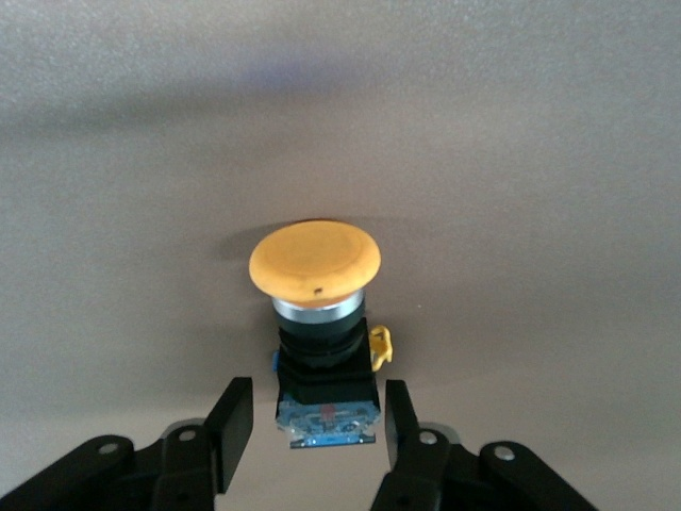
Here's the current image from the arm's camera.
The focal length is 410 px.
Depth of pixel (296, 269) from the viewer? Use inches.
Depth: 4.7 in.
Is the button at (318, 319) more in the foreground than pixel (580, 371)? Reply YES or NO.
YES
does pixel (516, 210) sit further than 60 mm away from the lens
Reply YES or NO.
YES
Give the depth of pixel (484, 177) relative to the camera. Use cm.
Its depth is about 13.1 cm.
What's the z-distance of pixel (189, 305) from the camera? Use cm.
Roughly 15.2 cm from the viewpoint.
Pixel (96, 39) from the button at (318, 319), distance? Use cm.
~9.8 cm
